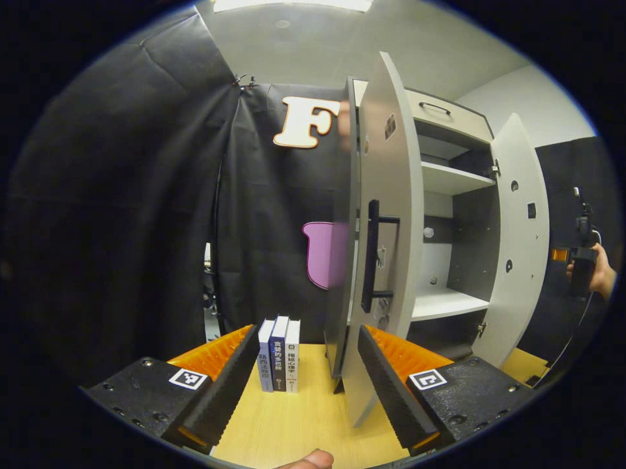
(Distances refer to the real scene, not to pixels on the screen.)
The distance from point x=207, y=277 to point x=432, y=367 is 30.6 in.
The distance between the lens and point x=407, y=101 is 7.7 in.
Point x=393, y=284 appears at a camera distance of 9.1 in.
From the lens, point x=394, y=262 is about 9.3 in away.
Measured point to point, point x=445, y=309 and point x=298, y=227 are 23.6 in apart.
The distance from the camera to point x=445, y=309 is 18.8 in.
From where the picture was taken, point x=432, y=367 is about 2.9 in away.
